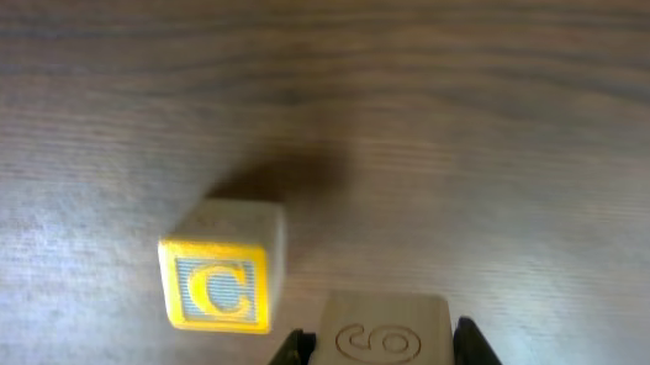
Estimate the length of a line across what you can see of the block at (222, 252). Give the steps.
True size ≈ 4.2 cm
Endpoints: (222, 200), (222, 331)
Apparent size = 331 - 200 = 131 px
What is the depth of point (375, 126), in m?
0.127
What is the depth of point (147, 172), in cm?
13.1
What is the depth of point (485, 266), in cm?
15.0
